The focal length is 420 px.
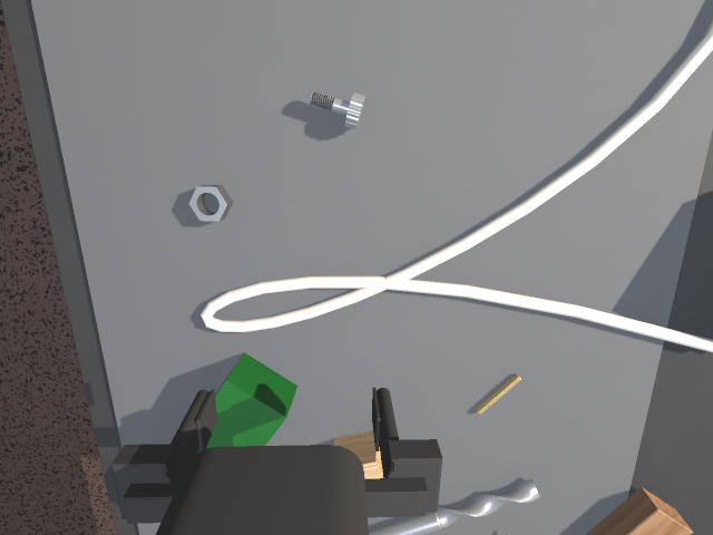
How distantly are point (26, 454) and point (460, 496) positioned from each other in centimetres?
146.7

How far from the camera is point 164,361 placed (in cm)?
23.2

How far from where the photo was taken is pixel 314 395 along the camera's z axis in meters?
0.23

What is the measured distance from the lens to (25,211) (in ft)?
3.28

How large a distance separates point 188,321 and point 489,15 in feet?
0.67

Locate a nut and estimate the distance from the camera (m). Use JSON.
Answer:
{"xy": [203, 210], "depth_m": 0.201}

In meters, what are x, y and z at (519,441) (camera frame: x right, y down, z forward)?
(0.091, 0.098, 0.234)

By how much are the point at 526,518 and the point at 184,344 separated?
224 mm

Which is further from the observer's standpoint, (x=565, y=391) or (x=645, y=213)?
(x=565, y=391)

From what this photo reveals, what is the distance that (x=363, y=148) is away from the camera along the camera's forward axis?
0.632ft

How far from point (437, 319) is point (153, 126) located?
0.546 feet

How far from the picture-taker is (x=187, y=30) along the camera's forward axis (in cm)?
18.3

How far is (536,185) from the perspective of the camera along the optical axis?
19.3 centimetres

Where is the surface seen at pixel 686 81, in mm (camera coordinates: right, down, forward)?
(140, -79, 177)

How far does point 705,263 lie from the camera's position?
20.2cm

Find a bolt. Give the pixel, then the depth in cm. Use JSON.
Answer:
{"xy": [341, 106], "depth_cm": 17.8}

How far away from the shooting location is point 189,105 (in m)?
0.19

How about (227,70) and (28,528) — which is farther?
(28,528)

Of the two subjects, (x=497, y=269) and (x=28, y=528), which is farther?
(x=28, y=528)
